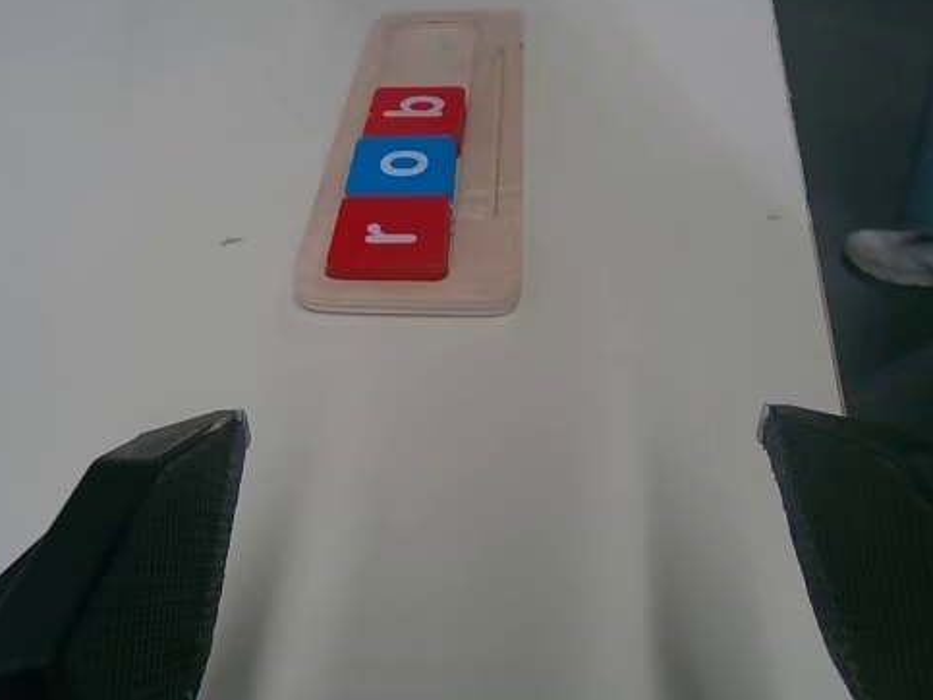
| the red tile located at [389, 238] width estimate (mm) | 30 |
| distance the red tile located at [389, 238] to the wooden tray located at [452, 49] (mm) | 112 |
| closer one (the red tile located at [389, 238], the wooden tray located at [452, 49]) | red tile |
